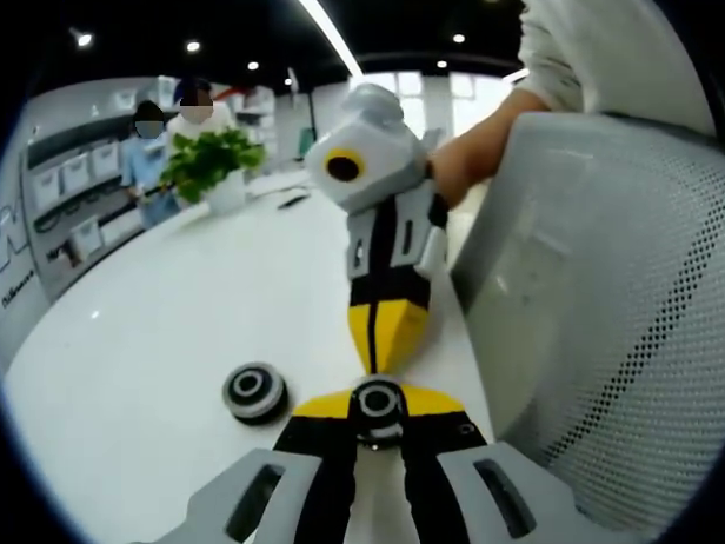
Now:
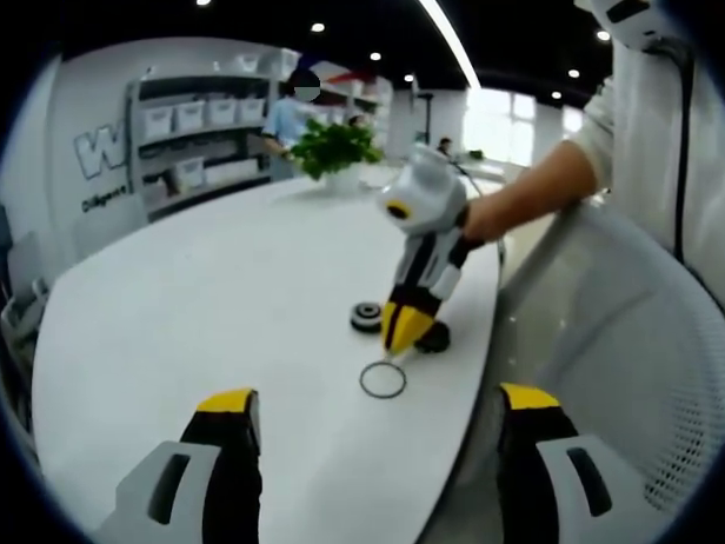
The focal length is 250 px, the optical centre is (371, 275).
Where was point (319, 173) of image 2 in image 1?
[197, 195]
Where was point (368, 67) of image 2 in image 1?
[247, 78]
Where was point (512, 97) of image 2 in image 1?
[396, 76]
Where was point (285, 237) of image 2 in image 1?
[158, 283]
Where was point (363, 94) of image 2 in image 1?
[244, 108]
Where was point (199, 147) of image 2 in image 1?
[91, 205]
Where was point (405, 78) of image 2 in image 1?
[285, 82]
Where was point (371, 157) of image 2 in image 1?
[250, 160]
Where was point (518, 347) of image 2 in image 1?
[527, 352]
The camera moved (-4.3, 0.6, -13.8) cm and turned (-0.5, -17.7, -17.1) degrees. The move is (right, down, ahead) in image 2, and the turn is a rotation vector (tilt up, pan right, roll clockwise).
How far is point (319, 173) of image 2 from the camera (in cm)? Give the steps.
Same point in image 1: (197, 195)
Lens distortion: too large to triangulate
Depth by eye ≈ 86.0 cm
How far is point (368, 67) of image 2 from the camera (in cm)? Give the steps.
Same point in image 1: (247, 78)
Lens distortion: too large to triangulate
Depth by eye ≈ 347.1 cm
